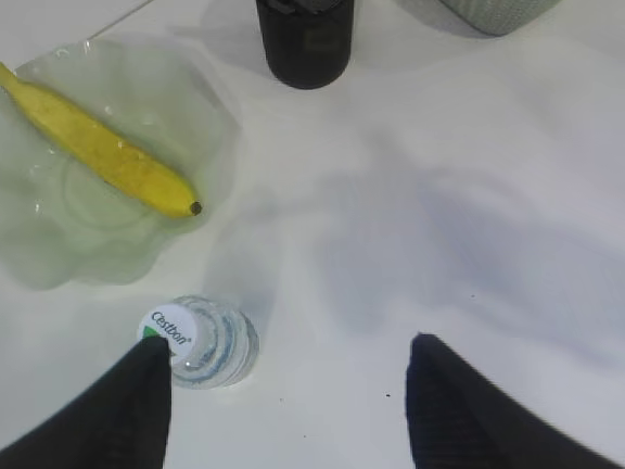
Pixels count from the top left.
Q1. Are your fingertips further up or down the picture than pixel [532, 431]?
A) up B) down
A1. A)

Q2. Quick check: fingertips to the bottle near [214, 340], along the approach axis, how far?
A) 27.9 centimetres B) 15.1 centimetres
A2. B)

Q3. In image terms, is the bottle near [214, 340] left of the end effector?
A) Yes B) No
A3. A)

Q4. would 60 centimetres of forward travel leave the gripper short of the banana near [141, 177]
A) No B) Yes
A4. A)

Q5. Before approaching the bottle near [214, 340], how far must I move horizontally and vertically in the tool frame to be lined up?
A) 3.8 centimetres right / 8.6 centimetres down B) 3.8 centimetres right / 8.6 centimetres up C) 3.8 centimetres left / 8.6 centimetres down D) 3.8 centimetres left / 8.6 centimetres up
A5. C)

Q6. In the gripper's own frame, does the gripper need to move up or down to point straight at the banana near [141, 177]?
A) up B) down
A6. B)

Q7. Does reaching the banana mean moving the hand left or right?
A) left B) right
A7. A)

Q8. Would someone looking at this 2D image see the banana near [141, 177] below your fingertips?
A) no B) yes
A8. A)

